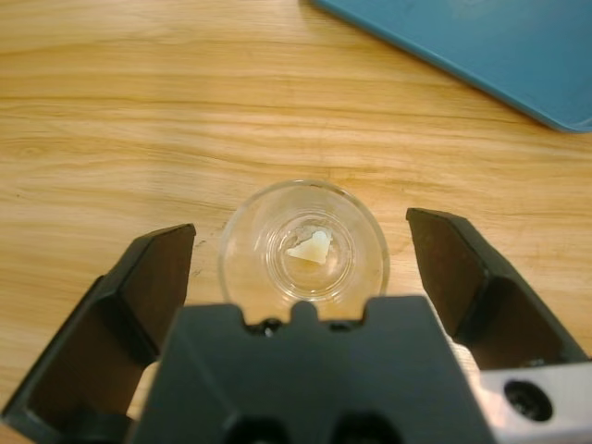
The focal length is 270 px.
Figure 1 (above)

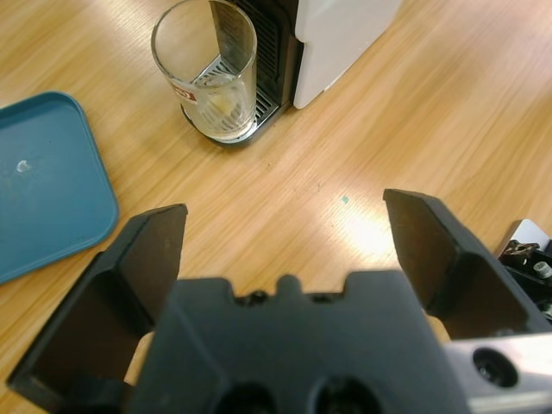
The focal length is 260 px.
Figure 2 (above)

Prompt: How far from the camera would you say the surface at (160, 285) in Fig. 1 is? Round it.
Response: The surface at (160, 285) in Fig. 1 sits about 9 centimetres away.

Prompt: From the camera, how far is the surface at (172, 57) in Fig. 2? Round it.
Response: The depth is 20 centimetres.

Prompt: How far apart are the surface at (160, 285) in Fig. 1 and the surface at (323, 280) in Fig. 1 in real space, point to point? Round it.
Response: approx 12 centimetres

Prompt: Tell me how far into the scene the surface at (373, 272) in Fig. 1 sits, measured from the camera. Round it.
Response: The depth is 19 centimetres.

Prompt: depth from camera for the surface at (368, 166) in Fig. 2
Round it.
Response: Roughly 29 centimetres.

